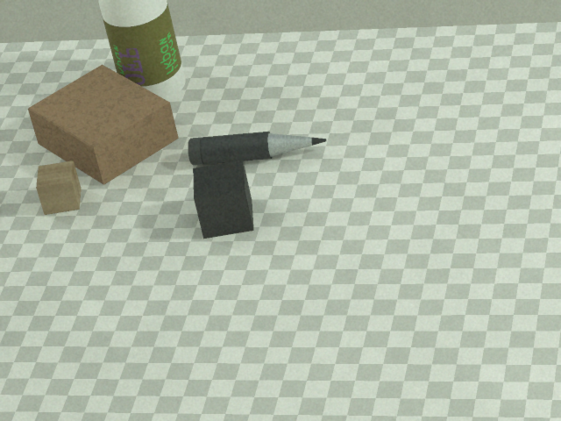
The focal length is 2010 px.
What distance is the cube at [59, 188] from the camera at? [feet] 4.2 feet.
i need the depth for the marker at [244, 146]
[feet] 4.3 feet.
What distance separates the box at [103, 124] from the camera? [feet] 4.3 feet.
